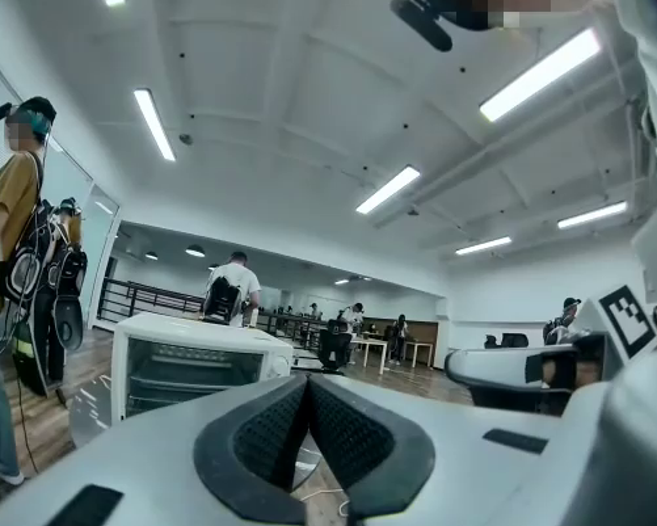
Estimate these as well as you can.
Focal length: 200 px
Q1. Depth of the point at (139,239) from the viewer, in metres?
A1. 3.01

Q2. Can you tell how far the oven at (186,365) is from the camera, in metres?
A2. 0.49

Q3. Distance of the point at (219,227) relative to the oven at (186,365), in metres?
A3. 3.33

